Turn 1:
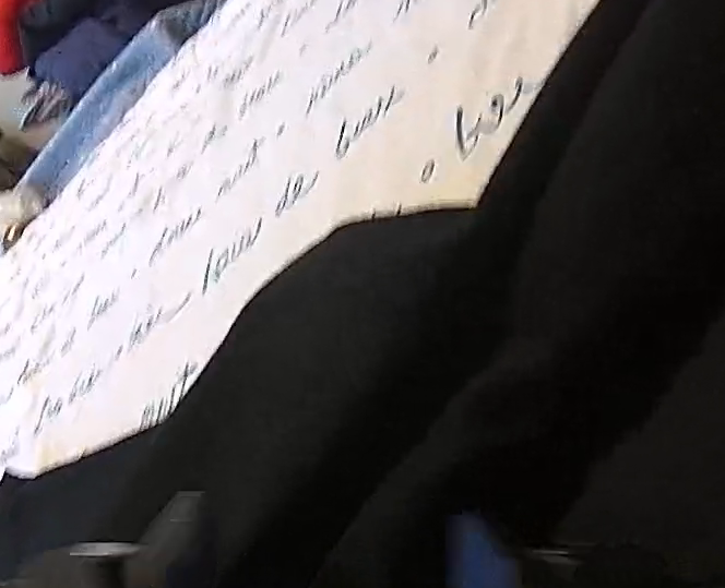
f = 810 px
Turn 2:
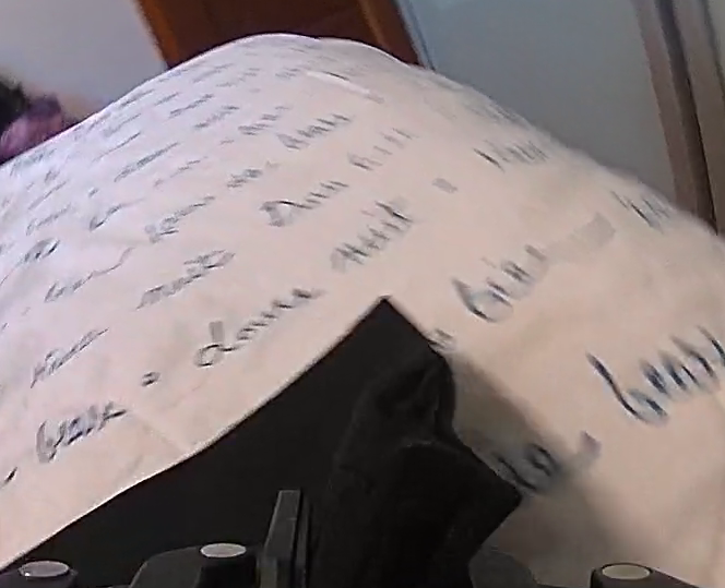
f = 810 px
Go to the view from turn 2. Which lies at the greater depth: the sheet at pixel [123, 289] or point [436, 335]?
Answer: sheet at pixel [123, 289]
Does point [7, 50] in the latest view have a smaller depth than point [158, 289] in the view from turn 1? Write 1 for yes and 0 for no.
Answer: 0
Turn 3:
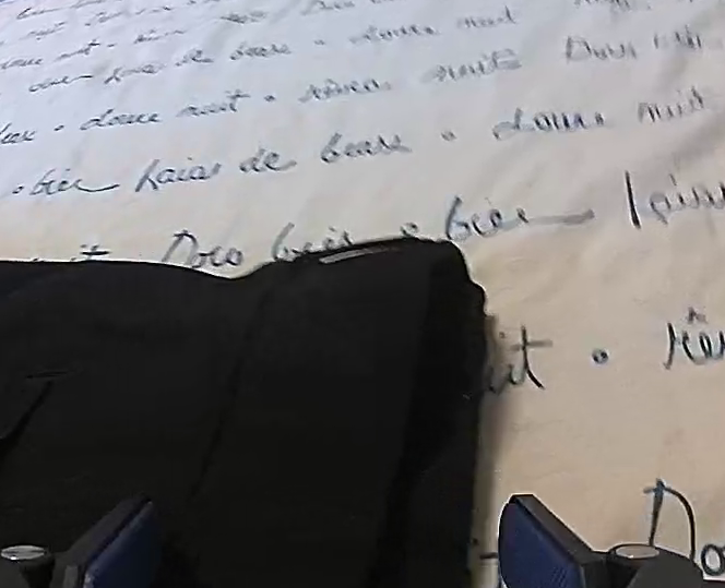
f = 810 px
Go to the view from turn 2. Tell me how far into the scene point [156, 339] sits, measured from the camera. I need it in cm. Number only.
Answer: 28.7
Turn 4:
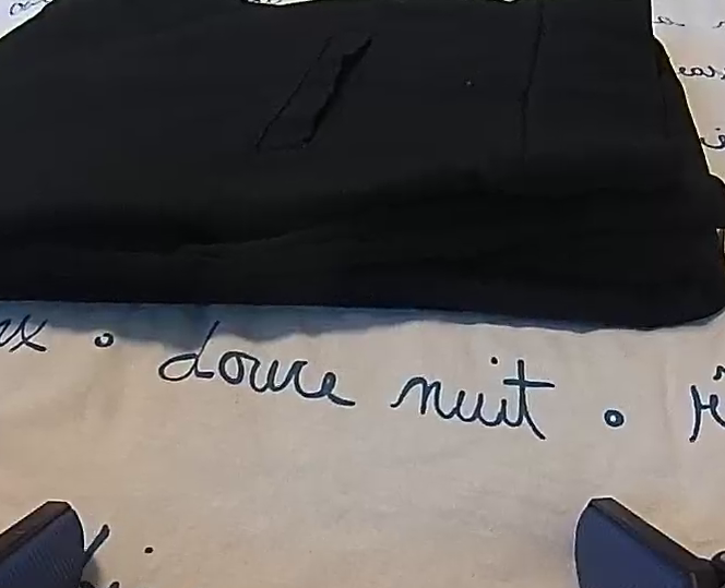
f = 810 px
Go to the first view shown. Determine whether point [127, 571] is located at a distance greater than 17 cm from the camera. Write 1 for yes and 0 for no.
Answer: 0
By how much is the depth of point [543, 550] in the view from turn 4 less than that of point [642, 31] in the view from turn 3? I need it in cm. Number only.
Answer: 22.0
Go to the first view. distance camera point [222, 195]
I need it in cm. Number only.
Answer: 39.9
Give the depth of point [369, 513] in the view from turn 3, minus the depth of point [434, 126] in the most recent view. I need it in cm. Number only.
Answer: -6.1
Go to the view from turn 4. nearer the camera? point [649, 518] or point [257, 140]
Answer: point [649, 518]
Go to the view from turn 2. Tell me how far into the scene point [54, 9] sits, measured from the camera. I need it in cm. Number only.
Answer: 223.8
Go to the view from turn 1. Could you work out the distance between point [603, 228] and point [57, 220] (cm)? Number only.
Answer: 72.2
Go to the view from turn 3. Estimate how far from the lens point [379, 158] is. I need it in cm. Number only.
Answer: 31.8
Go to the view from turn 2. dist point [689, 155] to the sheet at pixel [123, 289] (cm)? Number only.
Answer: 62.0
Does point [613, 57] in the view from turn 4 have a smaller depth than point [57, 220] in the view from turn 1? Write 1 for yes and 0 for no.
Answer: 1
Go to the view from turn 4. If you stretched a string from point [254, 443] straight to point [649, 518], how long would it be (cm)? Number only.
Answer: 8.4
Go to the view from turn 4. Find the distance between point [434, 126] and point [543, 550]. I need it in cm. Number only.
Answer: 12.1
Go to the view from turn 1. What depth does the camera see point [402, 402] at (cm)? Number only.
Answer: 15.6
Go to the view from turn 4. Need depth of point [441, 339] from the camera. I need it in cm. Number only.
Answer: 19.6
